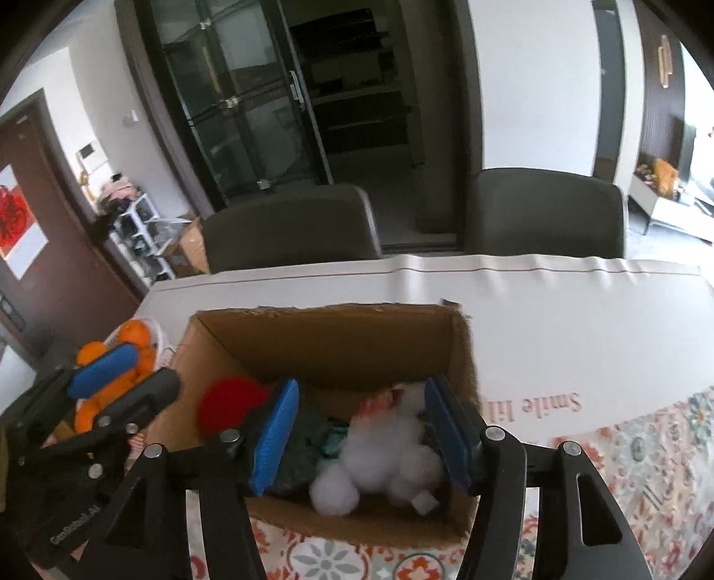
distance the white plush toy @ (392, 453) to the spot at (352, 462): 3.3 cm
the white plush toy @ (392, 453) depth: 18.7 cm
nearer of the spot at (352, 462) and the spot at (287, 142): the spot at (352, 462)
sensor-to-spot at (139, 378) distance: 29.7 cm
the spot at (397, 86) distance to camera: 224.6 cm
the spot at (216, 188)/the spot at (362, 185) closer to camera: the spot at (216, 188)
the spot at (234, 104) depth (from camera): 105.0 cm
